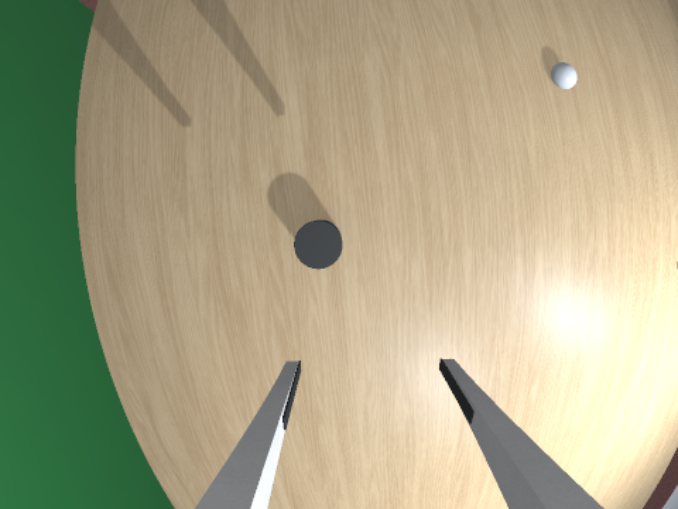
The real-world distance between the cylinder seen at [318, 243] and the ball seen at [564, 75] is approximately 0.254 meters.
The picture puts the cylinder seen at [318, 243] at a depth of 0.192 meters.
The depth of the spot at pixel [319, 4] is 0.204 meters.
